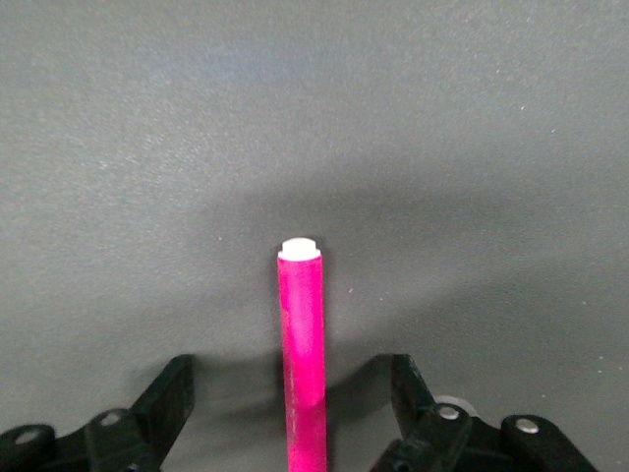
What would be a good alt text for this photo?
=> A bright pink marker-like stick with a white end lies on a grey surface between two black gripper fingers.
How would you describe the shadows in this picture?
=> Soft and blurry-edged
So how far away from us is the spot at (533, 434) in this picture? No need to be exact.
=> Approx. 10 cm.
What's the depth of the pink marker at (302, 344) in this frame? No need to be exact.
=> Approx. 14 cm.
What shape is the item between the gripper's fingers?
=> It is a long, straight, slim cylinder with a narrower tip at one end.
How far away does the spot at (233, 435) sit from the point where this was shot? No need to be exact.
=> Approx. 15 cm.
